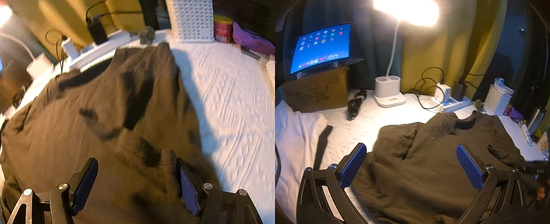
<question>depth of the surface at x=30, y=177
[1] 44.3 cm
[2] 15.2 cm
[3] 25.9 cm
[4] 8.9 cm</question>
<answer>[2]</answer>
<question>Where along the depth axis is the sleeve at x=168, y=161, counting from the camera?
[1] 20.9 cm
[2] 10.0 cm
[3] 4.8 cm
[4] 43.6 cm</question>
<answer>[2]</answer>
<question>What's the z-distance of the surface at x=226, y=84 from the camera?
[1] 7.5 cm
[2] 16.6 cm
[3] 11.2 cm
[4] 5.1 cm</question>
<answer>[2]</answer>
<question>Any idea how far the sleeve at x=168, y=161 is from the surface at x=101, y=75?
[1] 21.1 cm
[2] 10.1 cm</question>
<answer>[1]</answer>
<question>The surface at x=101, y=71 is how far from the camera?
[1] 11.7 cm
[2] 25.5 cm</question>
<answer>[2]</answer>
<question>camera to the T-shirt at x=94, y=113 distance pls
[1] 41.8 cm
[2] 19.5 cm
[3] 28.5 cm</question>
<answer>[2]</answer>
<question>What depth does the camera see the surface at x=125, y=193 at?
[1] 6.0 cm
[2] 11.8 cm</question>
<answer>[2]</answer>
<question>the surface at x=64, y=136 vs the surface at x=180, y=145, which is further away
[1] the surface at x=180, y=145
[2] the surface at x=64, y=136</question>
<answer>[2]</answer>
